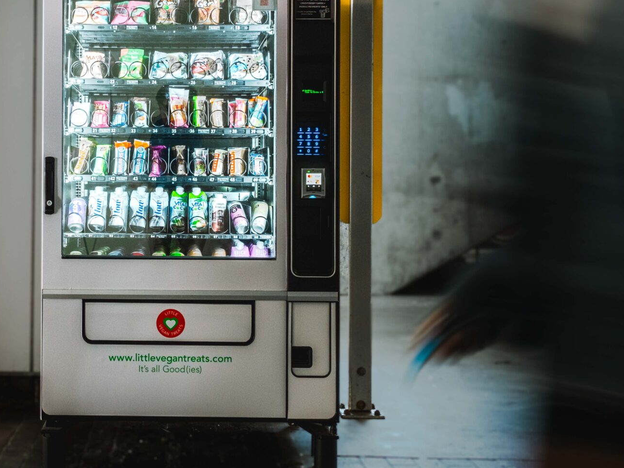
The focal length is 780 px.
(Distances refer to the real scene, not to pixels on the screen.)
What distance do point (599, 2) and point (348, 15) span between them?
2099mm

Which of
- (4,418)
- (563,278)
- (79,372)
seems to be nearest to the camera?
(563,278)

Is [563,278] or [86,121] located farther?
[86,121]

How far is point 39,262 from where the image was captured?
4.30 m

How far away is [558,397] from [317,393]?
5.82 feet

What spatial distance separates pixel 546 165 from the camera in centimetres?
150

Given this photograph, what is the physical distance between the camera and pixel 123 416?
11.1ft

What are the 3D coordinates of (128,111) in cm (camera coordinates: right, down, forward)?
(-86, -57, 356)

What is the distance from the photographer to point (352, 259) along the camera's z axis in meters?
3.51

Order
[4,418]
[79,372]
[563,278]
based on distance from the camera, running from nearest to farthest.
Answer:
[563,278] < [79,372] < [4,418]

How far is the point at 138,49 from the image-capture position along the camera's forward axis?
11.6ft

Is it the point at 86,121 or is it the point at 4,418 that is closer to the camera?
the point at 86,121

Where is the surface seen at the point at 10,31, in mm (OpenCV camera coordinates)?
(-1684, -1132, 4173)

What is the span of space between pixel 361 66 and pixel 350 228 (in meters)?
0.72

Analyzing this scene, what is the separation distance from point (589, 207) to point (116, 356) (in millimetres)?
2382

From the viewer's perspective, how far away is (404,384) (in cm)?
517

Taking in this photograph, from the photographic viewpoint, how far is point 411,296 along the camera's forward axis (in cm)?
916

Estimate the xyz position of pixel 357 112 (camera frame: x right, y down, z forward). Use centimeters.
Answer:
(19, -54, 344)

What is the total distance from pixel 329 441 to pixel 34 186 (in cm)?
213

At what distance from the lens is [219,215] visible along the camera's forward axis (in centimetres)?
360

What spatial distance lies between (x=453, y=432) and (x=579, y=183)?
9.65ft

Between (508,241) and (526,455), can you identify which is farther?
(526,455)

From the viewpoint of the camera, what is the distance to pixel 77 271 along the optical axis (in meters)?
3.36
